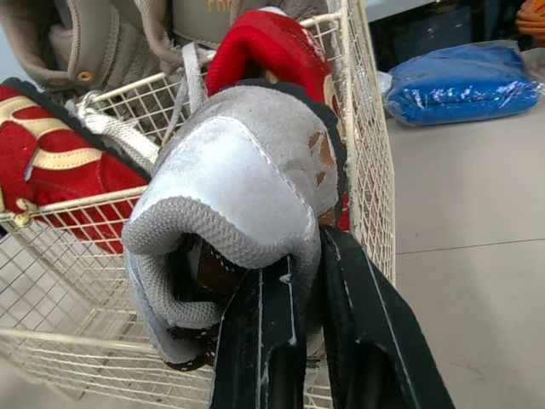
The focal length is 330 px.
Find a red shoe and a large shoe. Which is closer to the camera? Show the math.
Red shoe: pixel (52, 162), depth ≈ 19.3 cm
Large shoe: pixel (243, 185), depth ≈ 6.2 cm
Comparison: 6.2 < 19.3
Closer: large shoe
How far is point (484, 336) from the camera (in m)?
0.195
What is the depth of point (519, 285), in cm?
21.2
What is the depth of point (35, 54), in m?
0.215
